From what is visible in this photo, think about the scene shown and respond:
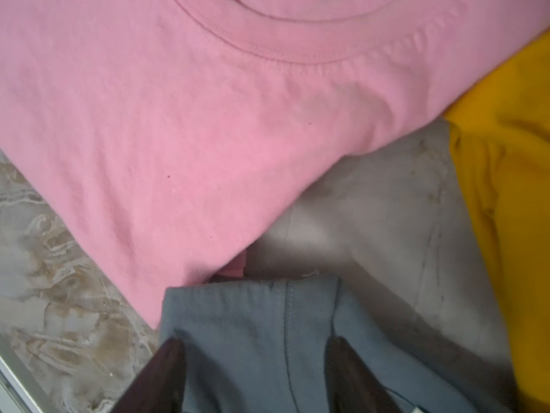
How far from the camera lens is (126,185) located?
0.162 m

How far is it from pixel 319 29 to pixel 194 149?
0.080 meters

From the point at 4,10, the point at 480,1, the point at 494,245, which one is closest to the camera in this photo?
the point at 480,1

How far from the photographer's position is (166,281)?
169 millimetres

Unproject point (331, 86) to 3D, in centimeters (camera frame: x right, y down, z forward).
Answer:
(2.4, -4.9, 12.5)

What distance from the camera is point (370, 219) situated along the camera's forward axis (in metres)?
0.157

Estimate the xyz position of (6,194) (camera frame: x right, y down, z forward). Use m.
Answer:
(-0.198, -0.008, 0.201)

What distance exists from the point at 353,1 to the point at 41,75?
17.8 cm

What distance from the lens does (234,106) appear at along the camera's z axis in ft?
0.450

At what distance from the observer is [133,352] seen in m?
0.204

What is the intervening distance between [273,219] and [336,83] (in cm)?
6.3

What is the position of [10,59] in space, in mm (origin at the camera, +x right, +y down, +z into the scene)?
(-163, -84, 163)

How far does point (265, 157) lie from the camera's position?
134 mm

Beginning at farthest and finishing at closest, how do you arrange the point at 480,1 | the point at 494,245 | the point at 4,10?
the point at 4,10
the point at 494,245
the point at 480,1

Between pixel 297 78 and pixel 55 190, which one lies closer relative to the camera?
pixel 297 78

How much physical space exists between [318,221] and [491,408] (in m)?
0.111

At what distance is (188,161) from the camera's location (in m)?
0.149

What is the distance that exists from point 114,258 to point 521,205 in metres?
0.203

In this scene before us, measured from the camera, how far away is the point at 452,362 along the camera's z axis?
16.4cm

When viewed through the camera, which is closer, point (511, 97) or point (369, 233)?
point (511, 97)

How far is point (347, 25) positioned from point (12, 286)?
11.16 inches

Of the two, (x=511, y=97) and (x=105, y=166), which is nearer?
(x=511, y=97)

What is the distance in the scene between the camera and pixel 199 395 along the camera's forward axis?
0.506ft
